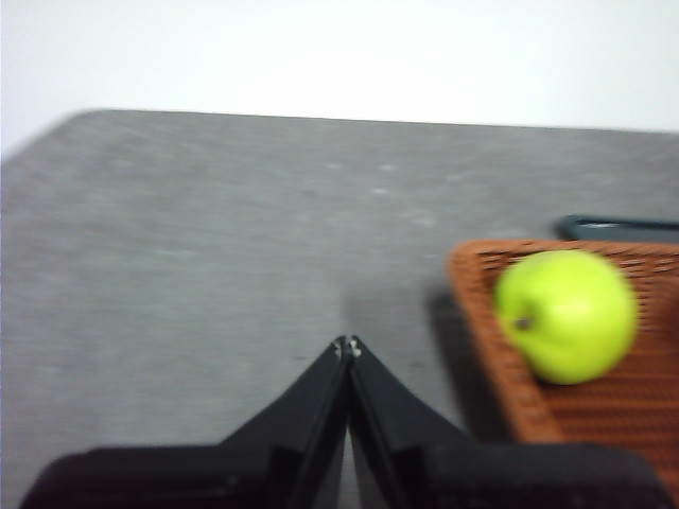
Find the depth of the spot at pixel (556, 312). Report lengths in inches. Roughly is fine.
9

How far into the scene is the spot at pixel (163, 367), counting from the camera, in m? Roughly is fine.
0.29

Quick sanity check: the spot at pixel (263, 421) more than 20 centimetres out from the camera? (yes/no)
No.

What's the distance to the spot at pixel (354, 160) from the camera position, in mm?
595

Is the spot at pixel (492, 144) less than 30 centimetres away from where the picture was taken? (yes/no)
No.

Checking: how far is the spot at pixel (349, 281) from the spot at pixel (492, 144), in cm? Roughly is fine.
42

